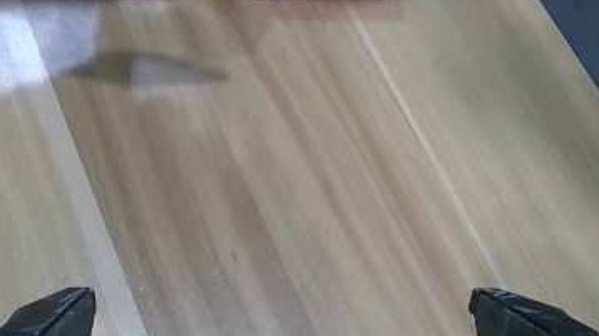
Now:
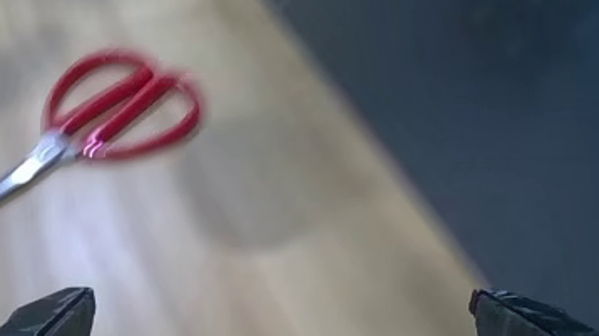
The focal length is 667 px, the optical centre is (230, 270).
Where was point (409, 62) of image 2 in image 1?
out of view
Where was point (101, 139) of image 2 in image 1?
out of view
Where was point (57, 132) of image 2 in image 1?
out of view
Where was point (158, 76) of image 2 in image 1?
out of view
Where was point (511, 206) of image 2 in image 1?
out of view
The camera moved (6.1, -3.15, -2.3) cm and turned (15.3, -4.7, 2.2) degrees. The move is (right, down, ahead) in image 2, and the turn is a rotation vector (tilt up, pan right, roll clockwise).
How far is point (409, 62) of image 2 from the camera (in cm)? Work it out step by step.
In image 1: out of view, so can't triangulate
Depth by eye ≈ 34.5 cm
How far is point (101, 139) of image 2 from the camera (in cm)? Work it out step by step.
In image 1: out of view, so can't triangulate
Depth by eye ≈ 38.2 cm
